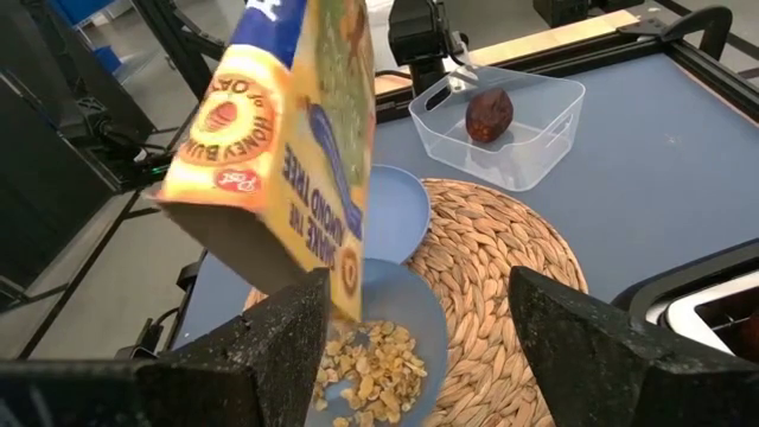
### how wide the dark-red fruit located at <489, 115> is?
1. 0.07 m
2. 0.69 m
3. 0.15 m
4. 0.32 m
1

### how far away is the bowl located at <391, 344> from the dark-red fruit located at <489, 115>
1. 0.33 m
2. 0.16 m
1

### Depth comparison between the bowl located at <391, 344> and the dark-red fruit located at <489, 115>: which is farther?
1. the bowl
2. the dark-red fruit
2

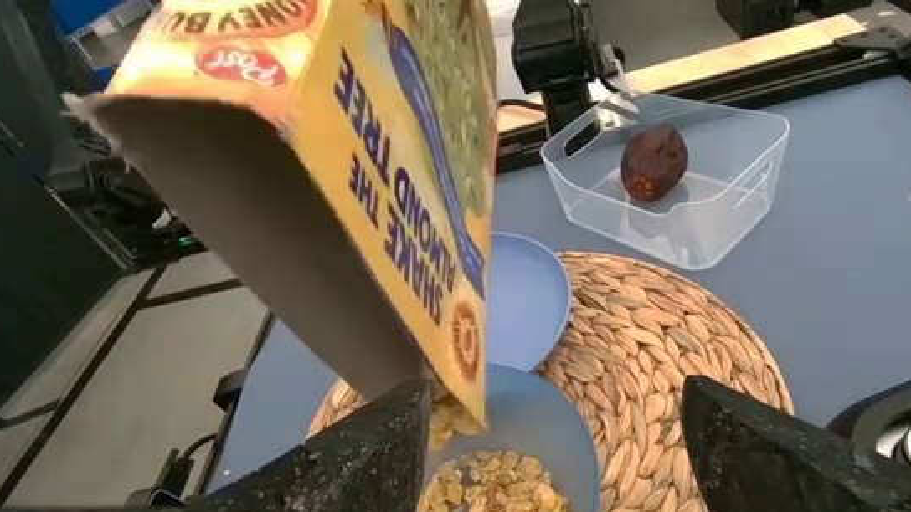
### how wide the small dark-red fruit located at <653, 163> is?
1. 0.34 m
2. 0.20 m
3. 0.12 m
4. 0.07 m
4

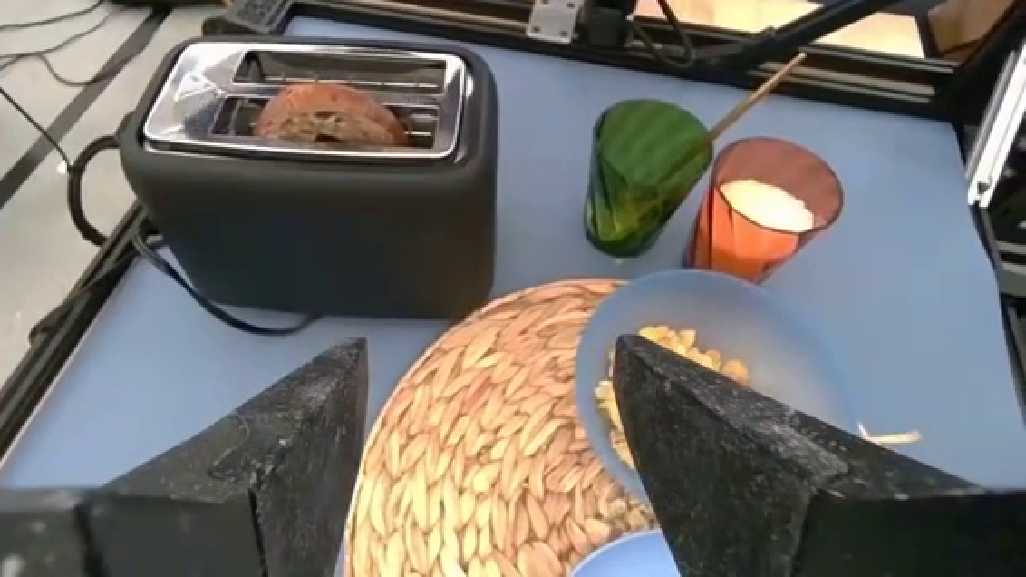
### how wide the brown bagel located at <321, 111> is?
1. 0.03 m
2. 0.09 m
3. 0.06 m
1

